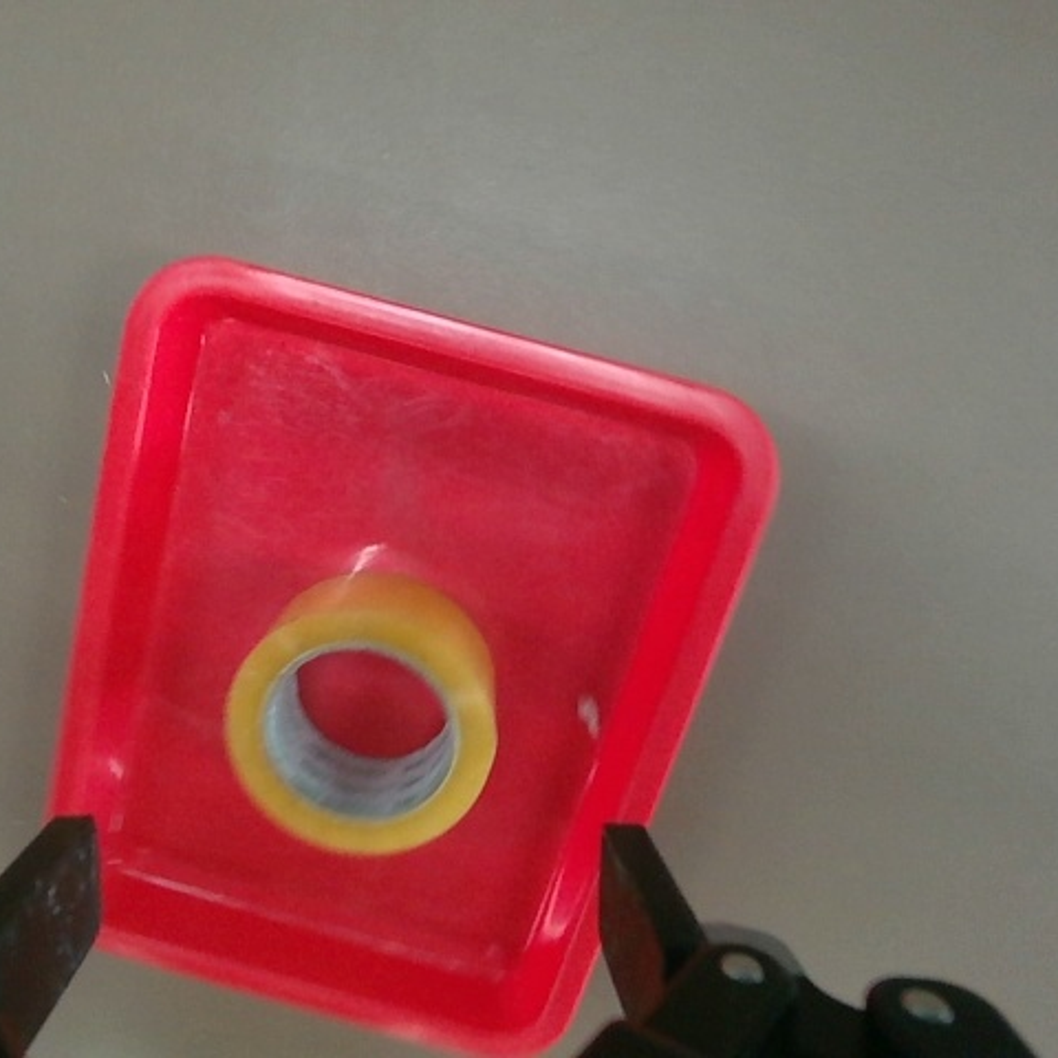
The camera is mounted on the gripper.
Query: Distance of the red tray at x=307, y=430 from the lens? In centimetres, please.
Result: 37.1 centimetres or so.
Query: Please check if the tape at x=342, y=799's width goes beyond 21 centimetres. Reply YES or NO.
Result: NO.
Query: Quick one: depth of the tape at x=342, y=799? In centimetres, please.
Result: I'd estimate 37.4 centimetres.
